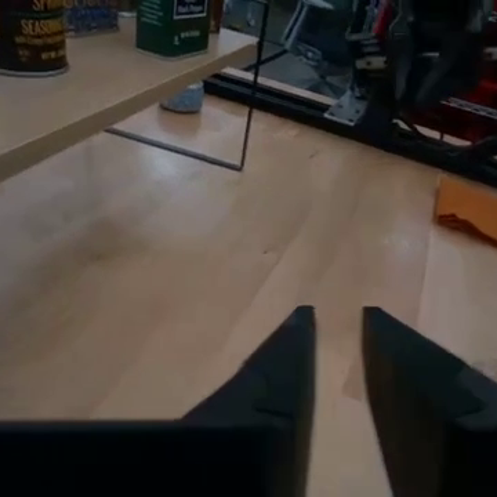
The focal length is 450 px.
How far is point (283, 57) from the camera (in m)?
3.291
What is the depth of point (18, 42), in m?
0.213
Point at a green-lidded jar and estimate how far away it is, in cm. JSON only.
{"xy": [171, 20], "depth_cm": 30.1}
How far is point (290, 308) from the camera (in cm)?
34.4
